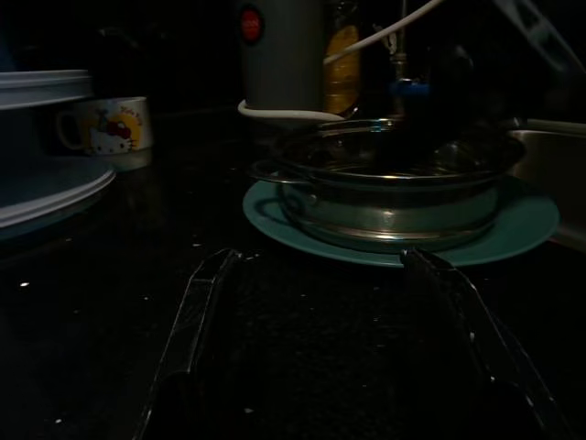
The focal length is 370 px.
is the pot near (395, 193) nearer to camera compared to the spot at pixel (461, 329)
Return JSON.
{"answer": false}

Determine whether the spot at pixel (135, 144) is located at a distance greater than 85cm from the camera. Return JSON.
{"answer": false}

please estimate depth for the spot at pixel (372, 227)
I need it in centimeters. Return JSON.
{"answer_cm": 21.9}

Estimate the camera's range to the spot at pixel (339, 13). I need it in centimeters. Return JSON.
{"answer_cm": 57.5}

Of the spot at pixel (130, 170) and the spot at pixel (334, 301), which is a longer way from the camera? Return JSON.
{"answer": "spot at pixel (130, 170)"}

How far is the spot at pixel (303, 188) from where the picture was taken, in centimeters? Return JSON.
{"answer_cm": 24.0}

